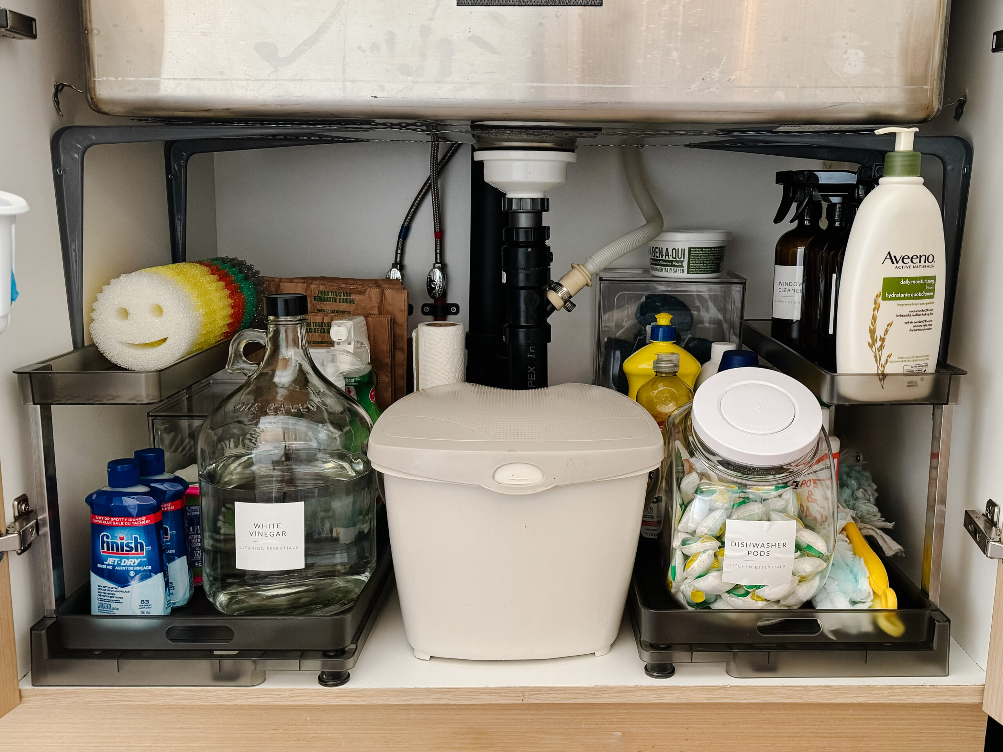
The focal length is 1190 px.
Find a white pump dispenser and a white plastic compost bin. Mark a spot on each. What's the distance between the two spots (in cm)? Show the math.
White pump dispenser: at (894, 280), depth ≈ 104.6 cm
White plastic compost bin: at (514, 516), depth ≈ 103.6 cm
Difference in the image plane ≈ 39.2 cm
Depth difference = 104.6 - 103.6 = 1.0 cm
Distance = √(difference in the image plane² + depth difference²) = √(39.2² + 1.0²) = 39.2 cm
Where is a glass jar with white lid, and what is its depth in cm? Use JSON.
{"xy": [748, 494], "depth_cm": 105.3}
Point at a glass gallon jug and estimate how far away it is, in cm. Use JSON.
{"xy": [286, 481], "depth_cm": 109.0}
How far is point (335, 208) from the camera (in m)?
1.476
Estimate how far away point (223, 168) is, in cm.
146.7
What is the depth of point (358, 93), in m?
1.071
